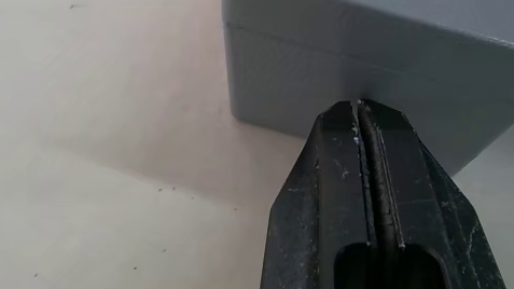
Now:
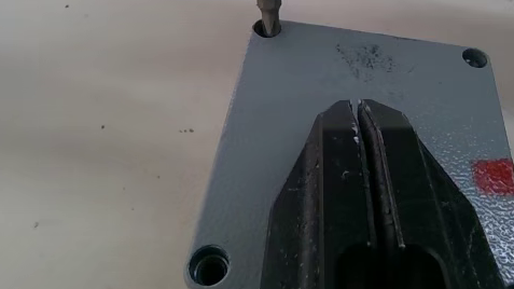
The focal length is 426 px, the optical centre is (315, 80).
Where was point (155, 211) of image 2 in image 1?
[186, 14]
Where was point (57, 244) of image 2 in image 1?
[91, 25]
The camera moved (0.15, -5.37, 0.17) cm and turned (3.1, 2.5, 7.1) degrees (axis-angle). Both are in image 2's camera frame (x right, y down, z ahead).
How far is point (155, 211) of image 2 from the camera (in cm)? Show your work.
Same point in image 1: (186, 14)
Lens distortion: small
Without the rotation = (186, 14) rotated by (-3.1, -2.5, -7.1) degrees = (160, 54)
Shift in y = 54 - 211 = -157 px
Pixels from centre = 54 - 80 = -26 px
Depth = (focal length * move down - pixels from centre * move ahead) / shift = (426 * (-5.37) - (-26) * 0.17) / (-157) = (-2287.62 - (-4.42)) / (-157) = -2283.2 / (-157) = 14.5 cm
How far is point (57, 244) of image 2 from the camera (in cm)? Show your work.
Same point in image 1: (91, 25)
Lens distortion: small
Without the rotation = (91, 25) rotated by (-3.1, -2.5, -7.1) degrees = (64, 77)
Shift in y = 77 - 244 = -167 px
Pixels from centre = 77 - 80 = -3 px
Depth = (focal length * move down - pixels from centre * move ahead) / shift = (426 * (-5.37) - (-3) * 0.17) / (-167) = (-2287.62 - (-0.51)) / (-167) = -2287.11 / (-167) = 13.7 cm
